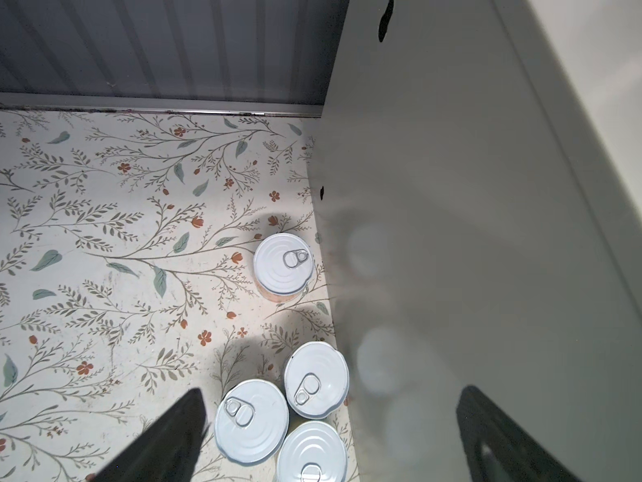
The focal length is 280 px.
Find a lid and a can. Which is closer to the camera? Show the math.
Lid: pixel (250, 421), depth ≈ 28.5 cm
Can: pixel (283, 261), depth ≈ 34.5 cm
Comparison: 28.5 < 34.5
Closer to the camera: lid
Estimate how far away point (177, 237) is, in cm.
38.2
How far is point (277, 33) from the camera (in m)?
0.405
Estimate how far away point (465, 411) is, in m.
0.090
